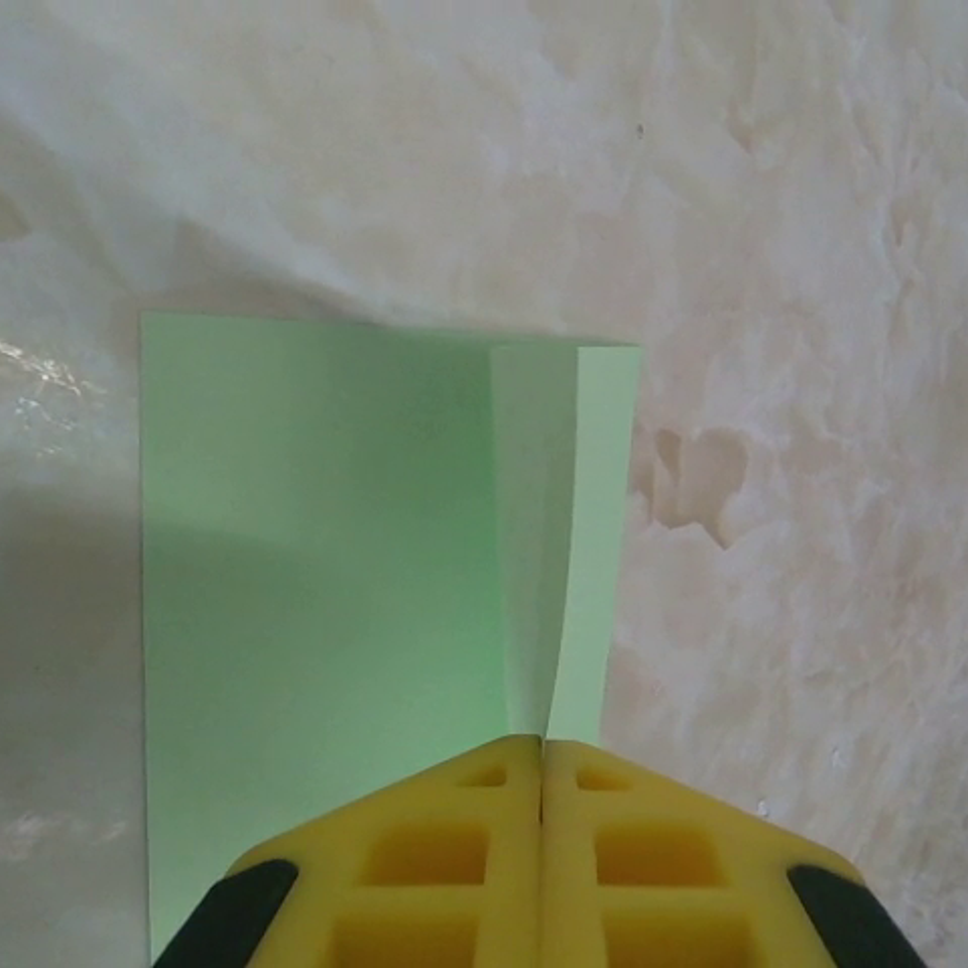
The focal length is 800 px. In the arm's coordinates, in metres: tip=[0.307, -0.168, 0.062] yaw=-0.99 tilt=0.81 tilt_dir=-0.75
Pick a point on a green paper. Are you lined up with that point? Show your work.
Green paper: pixel (384, 509)
Spot straight below the gripper: (332, 652)
Offset right in the image ≈ 0.010 m
Offset up in the image ≈ 0.021 m
Image right, in the arm's axes = (cos(yaw), sin(yaw)) = (cos(-0.99), sin(-0.99)) = (0.549, -0.836)
Image up, in the arm's axes = (-sin(yaw), cos(yaw)) = (0.836, 0.549)
Move = offset right × image right + offset up × image up = 0.010 × (0.549, -0.836) + 0.021 × (0.836, 0.549) = (0.023, 0.003) m
Target = tip + move = (0.307, -0.168) + (0.023, 0.003) = (0.330, -0.165) m
Length of the move = √(0.023² + 0.003²) = 0.023 m
Lined up (within 0.02 m)? 0.023 ≥ 0.02, so no
